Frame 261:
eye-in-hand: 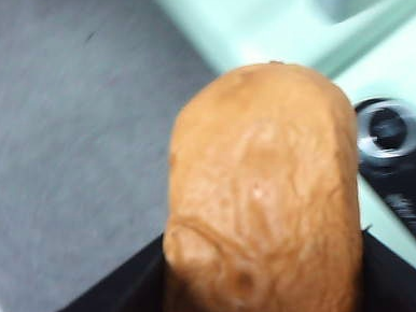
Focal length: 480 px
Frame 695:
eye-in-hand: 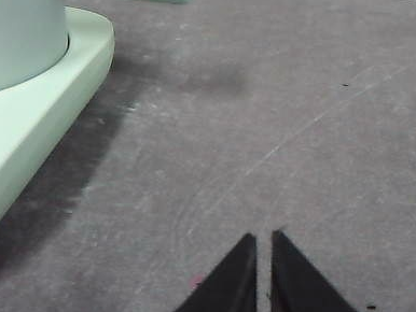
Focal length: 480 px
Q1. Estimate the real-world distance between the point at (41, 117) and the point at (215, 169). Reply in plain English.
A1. Best guess: 11.4 cm.

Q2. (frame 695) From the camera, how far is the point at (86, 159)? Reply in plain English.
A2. The depth is 33.6 cm.

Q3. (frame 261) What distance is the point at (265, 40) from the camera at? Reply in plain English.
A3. Around 26.5 cm.

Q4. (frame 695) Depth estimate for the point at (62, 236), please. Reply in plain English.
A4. Close to 28.1 cm.

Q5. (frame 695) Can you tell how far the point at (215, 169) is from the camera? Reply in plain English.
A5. The camera is 33.2 cm from the point at (215, 169).

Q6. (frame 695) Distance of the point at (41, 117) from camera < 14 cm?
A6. no

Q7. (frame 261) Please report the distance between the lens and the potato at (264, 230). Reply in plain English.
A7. Estimated at 10.2 cm.

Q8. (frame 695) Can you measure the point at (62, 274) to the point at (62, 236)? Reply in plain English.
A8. 2.7 cm or so.

